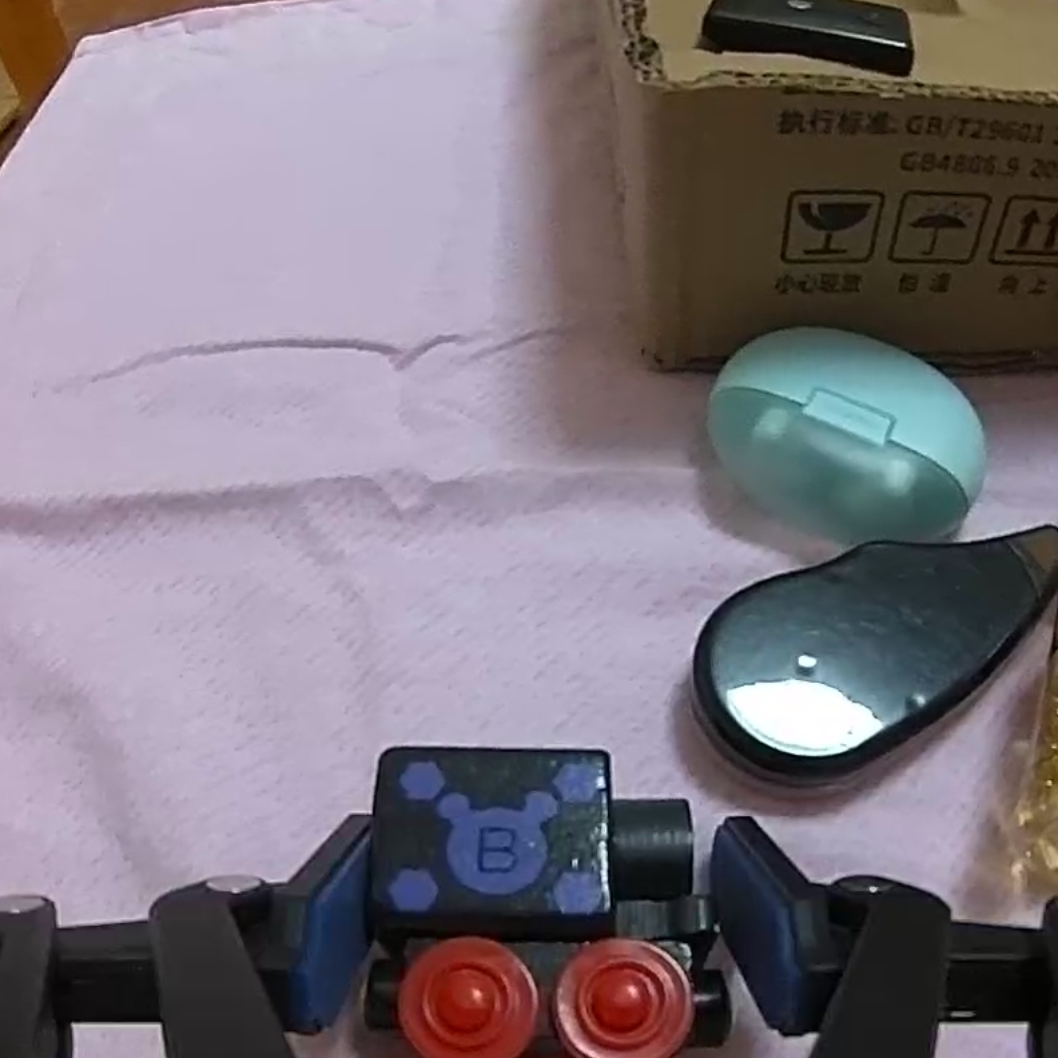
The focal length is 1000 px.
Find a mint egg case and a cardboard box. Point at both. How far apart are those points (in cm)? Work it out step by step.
Mint egg case: pixel (847, 434), depth ≈ 18.5 cm
Cardboard box: pixel (1034, 241), depth ≈ 18.8 cm
Offset in the image plane ≈ 6.6 cm
Depth offset = 18.8 - 18.5 = 0.3 cm
Total distance = sqrt(offset in the image plane^2 + depth offset^2) = sqrt(6.6^2 + 0.3^2) = 6.6 cm
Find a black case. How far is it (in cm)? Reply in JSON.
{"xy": [807, 34], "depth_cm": 26.7}
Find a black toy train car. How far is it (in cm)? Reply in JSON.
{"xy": [493, 858], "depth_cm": 13.1}
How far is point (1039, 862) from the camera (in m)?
0.15
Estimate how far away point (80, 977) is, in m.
0.09
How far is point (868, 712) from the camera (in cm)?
16.4
